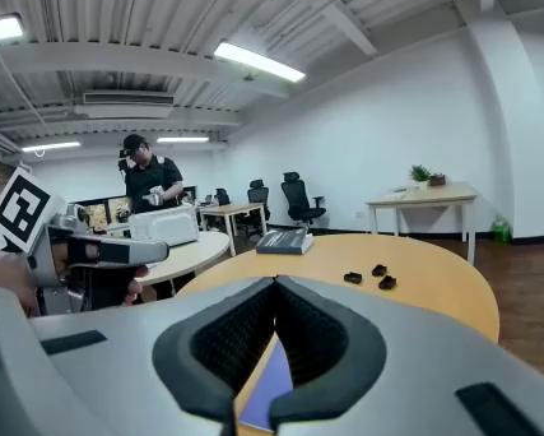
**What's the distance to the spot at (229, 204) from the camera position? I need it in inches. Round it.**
approx. 157 inches

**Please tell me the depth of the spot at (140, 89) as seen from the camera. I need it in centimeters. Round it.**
approx. 237 centimeters

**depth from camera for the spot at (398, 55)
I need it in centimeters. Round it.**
approx. 167 centimeters

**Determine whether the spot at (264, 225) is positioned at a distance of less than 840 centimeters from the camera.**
yes

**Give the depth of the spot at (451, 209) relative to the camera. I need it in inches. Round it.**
approx. 74 inches

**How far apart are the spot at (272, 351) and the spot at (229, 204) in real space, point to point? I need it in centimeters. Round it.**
approx. 376 centimeters

